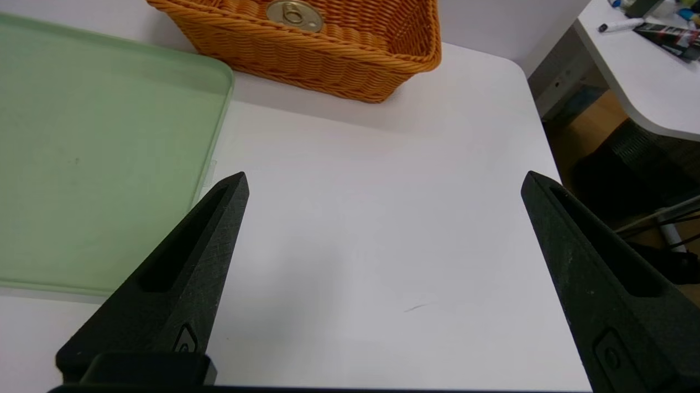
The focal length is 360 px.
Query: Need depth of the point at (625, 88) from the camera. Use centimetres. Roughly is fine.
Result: 59 cm
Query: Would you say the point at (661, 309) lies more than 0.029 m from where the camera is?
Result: yes
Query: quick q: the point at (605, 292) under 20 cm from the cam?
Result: yes
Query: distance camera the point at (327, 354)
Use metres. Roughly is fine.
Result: 0.27 m
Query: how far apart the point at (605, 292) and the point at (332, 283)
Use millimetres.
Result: 241 mm
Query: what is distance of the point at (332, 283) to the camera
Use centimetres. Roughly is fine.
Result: 30 cm
